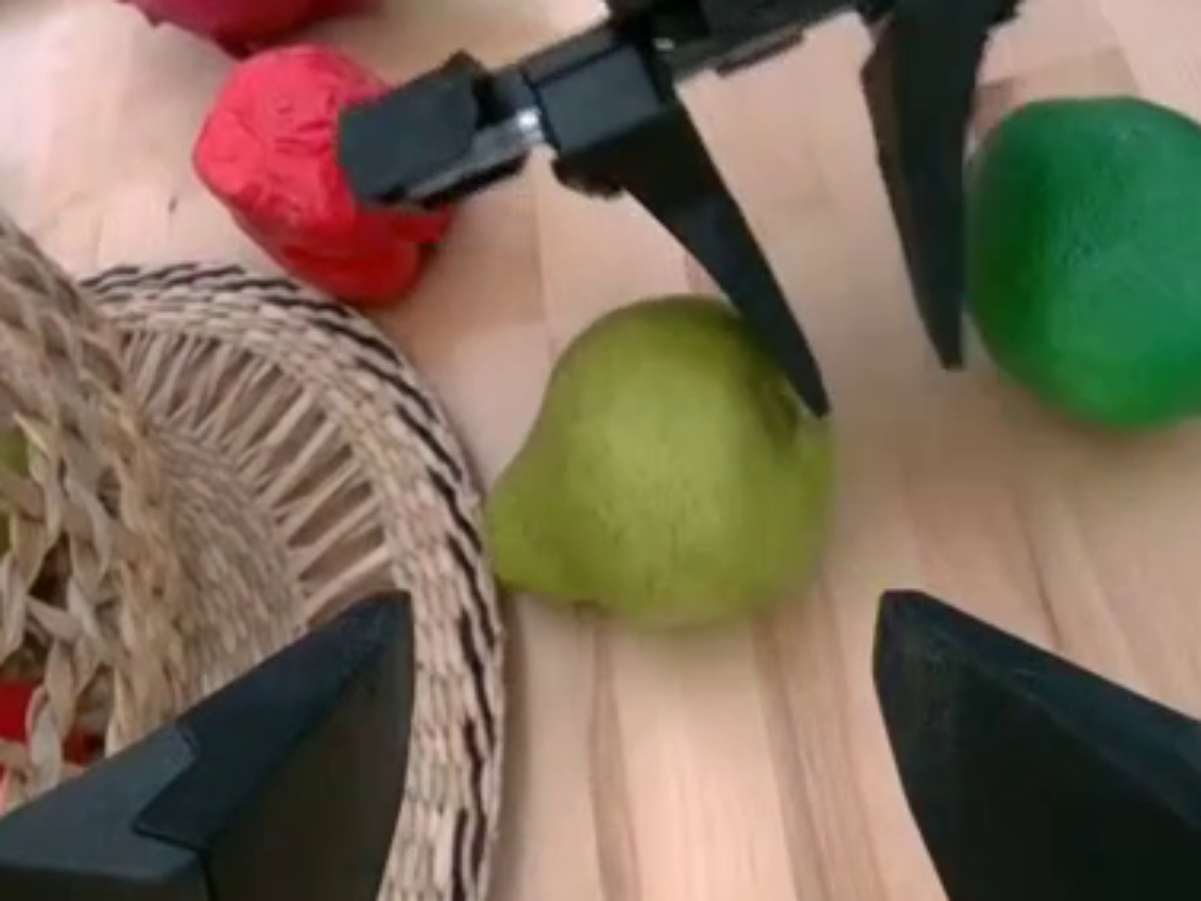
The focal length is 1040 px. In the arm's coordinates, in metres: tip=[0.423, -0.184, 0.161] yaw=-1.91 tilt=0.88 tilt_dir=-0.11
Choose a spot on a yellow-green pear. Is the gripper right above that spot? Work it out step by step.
Yellow-green pear: at (661, 472)
Where the gripper would land: (781, 860)
Error right in the picture ≈ -0.013 m
Error up in the picture ≈ 0.073 m
Picture right, in the arm's axes = (cos(yaw), sin(yaw)) = (cos(-1.91), sin(-1.91)) = (-0.333, -0.943)
Picture up, in the arm's axes = (-sin(yaw), cos(yaw)) = (0.943, -0.333)
Move = error right * picture right + error up * picture up = -0.013 * (-0.333, -0.943) + 0.073 * (0.943, -0.333) = (0.073, -0.012) m
New position = tip + move = (0.423, -0.184) + (0.073, -0.012) = (0.496, -0.196) m
Distance to move = sqrt(0.073^2 + (-0.012)^2) = 0.074 m
Lined up (within 0.02 m)? 0.074 >= 0.02, so no
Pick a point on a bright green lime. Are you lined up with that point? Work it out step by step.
Bright green lime: at (1126, 262)
Where the gripper would land: (781, 860)
Error right in the picture ≈ 0.091 m
Error up in the picture ≈ 0.109 m
Picture right, in the arm's axes = (cos(yaw), sin(yaw)) = (cos(-1.91), sin(-1.91)) = (-0.333, -0.943)
Picture up, in the arm's axes = (-sin(yaw), cos(yaw)) = (0.943, -0.333)
Move = error right * picture right + error up * picture up = 0.091 * (-0.333, -0.943) + 0.109 * (0.943, -0.333) = (0.072, -0.122) m
New position = tip + move = (0.423, -0.184) + (0.072, -0.122) = (0.495, -0.306) m
Distance to move = sqrt(0.072^2 + (-0.122)^2) = 0.142 m
Lined up (within 0.02 m)? 0.142 >= 0.02, so no
